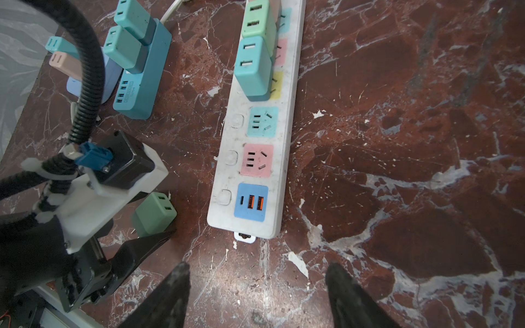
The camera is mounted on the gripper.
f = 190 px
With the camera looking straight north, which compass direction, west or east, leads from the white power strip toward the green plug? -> west
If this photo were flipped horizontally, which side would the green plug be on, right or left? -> right
